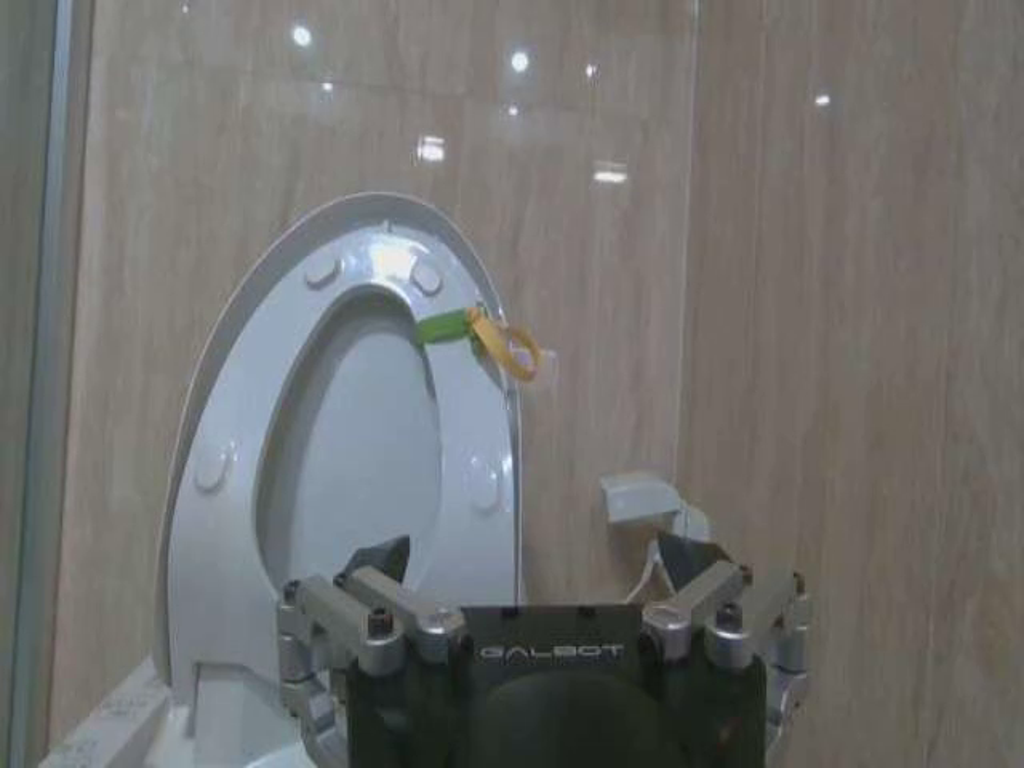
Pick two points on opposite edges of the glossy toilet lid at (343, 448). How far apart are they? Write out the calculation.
Real size: about 37.7 cm
Opposite edges: (176, 448), (517, 448)
Size in the image = 517 - 176 = 341 px
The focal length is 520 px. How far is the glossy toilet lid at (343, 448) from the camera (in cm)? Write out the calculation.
Distance = focal length * real size / size in the image = 520 * 37.7 / 341 = 57.5 cm
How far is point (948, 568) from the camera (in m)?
0.380
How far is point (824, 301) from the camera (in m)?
0.556
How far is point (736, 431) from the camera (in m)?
0.742
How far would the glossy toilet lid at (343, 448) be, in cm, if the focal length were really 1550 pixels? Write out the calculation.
Distance = focal length * real size / size in the image = 1550 * 37.7 / 341 = 171.4 cm
